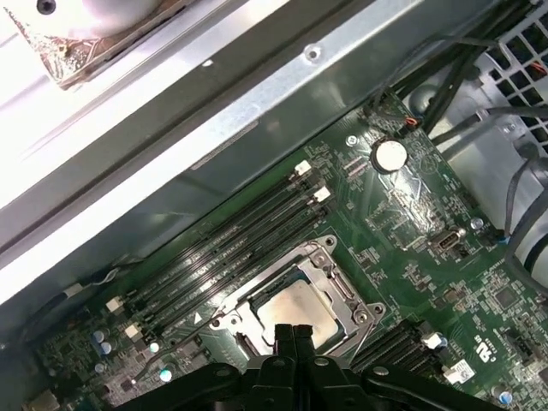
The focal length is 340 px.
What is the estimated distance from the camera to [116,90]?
259mm

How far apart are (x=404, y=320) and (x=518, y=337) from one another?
2.99 inches

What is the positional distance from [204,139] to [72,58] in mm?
234

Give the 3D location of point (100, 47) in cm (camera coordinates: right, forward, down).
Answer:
(-12.7, 25.0, -12.0)

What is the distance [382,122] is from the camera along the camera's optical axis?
0.756 ft

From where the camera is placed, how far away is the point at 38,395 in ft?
0.673

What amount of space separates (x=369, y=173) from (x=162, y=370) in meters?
0.189

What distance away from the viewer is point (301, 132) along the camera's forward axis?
0.196 metres

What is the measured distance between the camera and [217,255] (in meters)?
0.228

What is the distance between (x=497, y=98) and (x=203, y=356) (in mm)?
272

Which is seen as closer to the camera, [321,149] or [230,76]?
[230,76]

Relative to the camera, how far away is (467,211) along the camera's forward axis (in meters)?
0.228

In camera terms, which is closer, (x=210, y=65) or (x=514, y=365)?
(x=210, y=65)

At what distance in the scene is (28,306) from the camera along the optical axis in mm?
156

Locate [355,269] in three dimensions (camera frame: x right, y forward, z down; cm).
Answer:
(5.6, 22.8, 4.0)

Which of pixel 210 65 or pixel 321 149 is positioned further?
pixel 321 149

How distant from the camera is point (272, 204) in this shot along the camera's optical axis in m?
0.228
